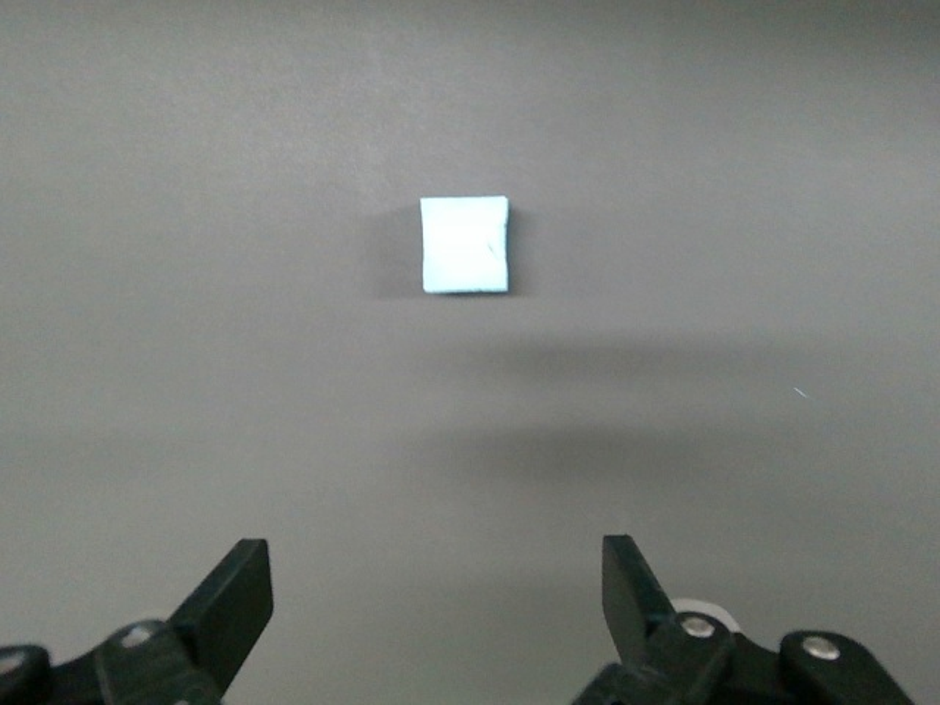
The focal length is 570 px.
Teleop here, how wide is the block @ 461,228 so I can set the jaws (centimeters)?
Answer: I'd estimate 5.6 cm.
